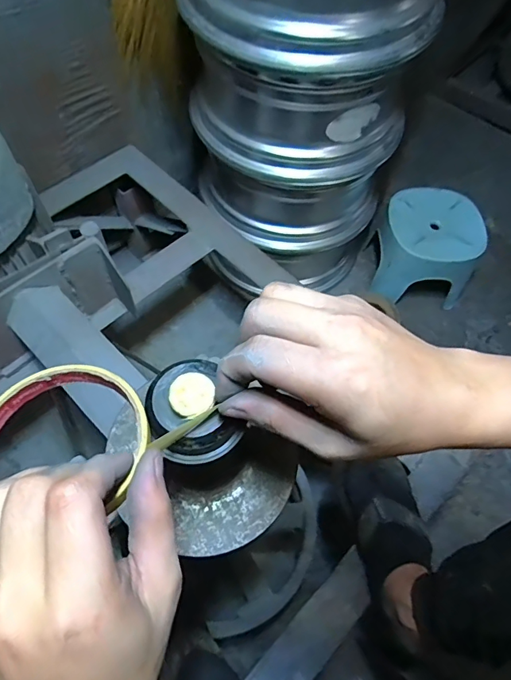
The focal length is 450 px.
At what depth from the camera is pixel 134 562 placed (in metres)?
0.20

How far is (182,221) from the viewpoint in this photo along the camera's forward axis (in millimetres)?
860

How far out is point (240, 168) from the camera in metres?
0.81

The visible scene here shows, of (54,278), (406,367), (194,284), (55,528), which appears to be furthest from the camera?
(194,284)

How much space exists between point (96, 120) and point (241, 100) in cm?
29.9

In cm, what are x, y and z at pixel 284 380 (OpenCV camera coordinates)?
(1.3, 1.9, 20.6)

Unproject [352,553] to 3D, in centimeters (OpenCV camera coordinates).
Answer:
(13.6, 29.8, 62.1)

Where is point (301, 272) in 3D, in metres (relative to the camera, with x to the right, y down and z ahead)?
(0.119, -0.174, 1.153)

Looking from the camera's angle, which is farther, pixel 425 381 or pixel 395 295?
pixel 395 295

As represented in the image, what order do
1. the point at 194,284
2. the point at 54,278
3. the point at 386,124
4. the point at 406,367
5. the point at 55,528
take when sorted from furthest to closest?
the point at 194,284 → the point at 386,124 → the point at 54,278 → the point at 406,367 → the point at 55,528

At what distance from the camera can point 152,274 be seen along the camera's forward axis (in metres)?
0.80

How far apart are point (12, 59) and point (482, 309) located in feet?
3.54

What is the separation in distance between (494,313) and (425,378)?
1.01m

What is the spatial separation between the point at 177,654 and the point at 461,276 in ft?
2.99

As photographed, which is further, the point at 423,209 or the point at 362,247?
the point at 362,247

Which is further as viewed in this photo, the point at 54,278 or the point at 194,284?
the point at 194,284

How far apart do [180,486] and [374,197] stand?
84.9 cm

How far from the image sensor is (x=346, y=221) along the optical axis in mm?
1003

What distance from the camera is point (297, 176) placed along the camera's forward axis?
0.81m

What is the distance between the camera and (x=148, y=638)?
182 millimetres

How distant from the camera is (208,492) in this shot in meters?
0.34

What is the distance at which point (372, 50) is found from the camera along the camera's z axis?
62.0 centimetres

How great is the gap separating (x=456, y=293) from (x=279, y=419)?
98.2 centimetres
